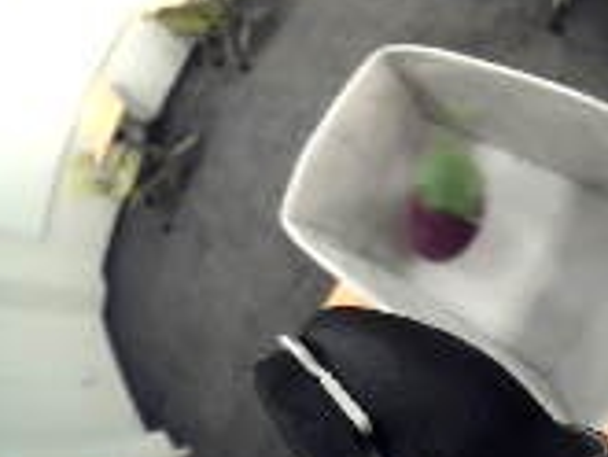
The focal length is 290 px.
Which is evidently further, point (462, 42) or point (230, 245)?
point (230, 245)

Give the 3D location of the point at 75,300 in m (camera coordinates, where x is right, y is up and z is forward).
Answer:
(-2.451, -0.906, 2.612)

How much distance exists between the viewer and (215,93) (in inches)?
79.42

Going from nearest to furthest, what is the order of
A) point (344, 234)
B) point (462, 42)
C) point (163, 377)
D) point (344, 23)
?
point (344, 234)
point (462, 42)
point (344, 23)
point (163, 377)

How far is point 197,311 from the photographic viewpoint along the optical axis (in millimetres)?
1782

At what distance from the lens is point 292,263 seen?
1.418 metres

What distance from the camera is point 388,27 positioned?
1.263 m

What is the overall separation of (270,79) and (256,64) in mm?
258

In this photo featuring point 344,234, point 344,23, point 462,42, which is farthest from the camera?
point 344,23

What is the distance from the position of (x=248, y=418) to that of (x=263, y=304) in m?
0.682

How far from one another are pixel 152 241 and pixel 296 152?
1.470 meters

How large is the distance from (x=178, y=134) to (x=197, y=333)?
1.574 m

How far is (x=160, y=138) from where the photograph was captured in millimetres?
2405

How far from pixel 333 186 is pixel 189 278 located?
1.770 meters

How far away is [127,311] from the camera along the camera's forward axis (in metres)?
2.326

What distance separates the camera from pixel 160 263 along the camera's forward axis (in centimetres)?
208.7

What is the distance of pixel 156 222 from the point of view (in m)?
2.185

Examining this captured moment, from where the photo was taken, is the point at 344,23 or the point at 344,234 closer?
the point at 344,234

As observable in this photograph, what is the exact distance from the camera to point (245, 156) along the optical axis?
171.4 cm

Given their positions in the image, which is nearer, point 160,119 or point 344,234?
point 344,234

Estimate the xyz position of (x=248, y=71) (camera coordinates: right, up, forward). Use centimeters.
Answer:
(-41.2, 112.2, 184.1)

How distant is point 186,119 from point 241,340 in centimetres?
177.4

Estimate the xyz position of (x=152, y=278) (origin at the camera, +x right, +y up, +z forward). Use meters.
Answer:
(-1.175, -0.430, 2.120)
